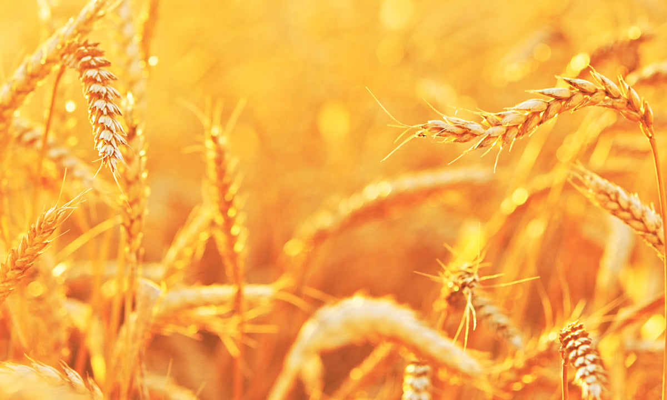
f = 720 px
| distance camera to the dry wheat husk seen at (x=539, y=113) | 287 millimeters |
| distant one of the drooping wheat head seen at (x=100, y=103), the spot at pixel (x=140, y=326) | the spot at pixel (x=140, y=326) |
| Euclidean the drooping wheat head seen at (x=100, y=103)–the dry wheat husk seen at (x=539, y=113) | 172 millimeters |
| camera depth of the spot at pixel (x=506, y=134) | 275 millimeters |
